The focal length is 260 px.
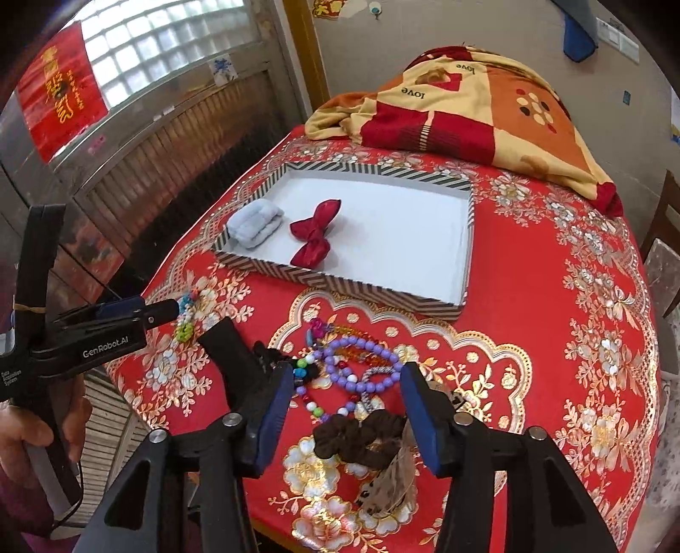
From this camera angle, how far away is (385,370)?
24.5 centimetres

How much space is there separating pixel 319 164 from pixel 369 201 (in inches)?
4.80

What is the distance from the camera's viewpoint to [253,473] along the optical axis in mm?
60

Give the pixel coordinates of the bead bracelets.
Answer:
[361, 365]

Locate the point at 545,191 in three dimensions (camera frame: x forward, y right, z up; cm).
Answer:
(35.8, 39.0, 21.0)

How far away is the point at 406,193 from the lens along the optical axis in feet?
1.255

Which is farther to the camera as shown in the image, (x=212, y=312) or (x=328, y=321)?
(x=212, y=312)

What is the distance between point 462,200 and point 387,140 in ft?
0.703

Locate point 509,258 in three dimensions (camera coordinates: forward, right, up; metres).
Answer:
(0.296, 0.224, 0.057)

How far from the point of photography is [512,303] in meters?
0.263

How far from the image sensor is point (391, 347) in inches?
10.35

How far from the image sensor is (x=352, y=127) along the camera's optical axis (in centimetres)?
48.2

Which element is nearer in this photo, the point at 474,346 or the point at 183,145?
the point at 474,346

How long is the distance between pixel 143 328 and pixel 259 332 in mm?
168

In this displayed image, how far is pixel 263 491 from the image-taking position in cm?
20.1

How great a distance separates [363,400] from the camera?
23.4 cm

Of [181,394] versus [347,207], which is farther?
[347,207]

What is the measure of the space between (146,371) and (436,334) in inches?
15.31
